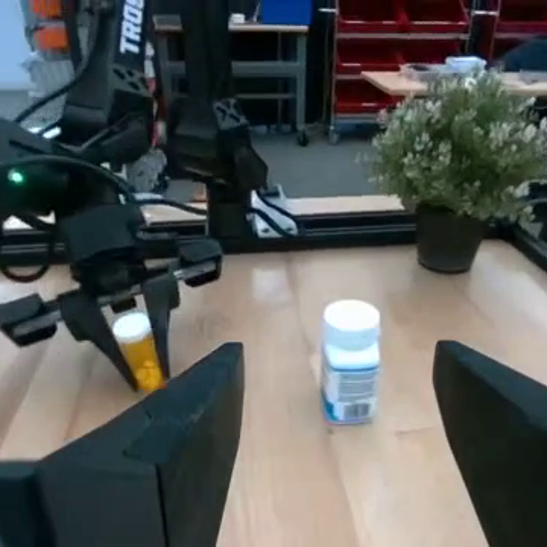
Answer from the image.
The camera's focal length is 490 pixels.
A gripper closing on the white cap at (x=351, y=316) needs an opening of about 37 millimeters.
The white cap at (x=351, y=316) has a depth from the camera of 343 millimeters.
